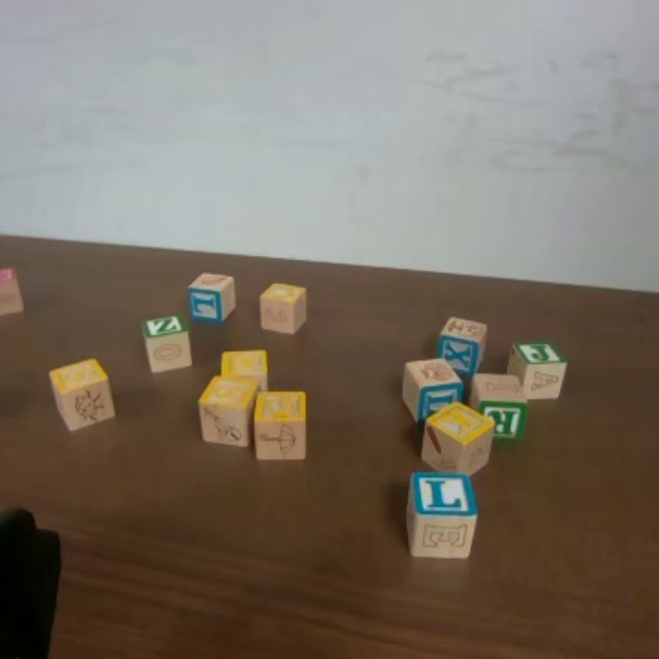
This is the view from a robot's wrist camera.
What's the distance from my viewpoint to the plain wooden block at pixel <279, 414>?
=> approximately 35.9 centimeters
In the real world, how wide is the plain wooden block at pixel <279, 414>?
=> approximately 3.0 centimeters
Measure the cube at pixel <79, 381> to the plain wooden block at pixel <279, 414>, straight line.
=> approximately 13.5 centimeters
What depth would a depth sensor at the camera report for the cube at pixel <79, 381>?
=> approximately 38.3 centimeters
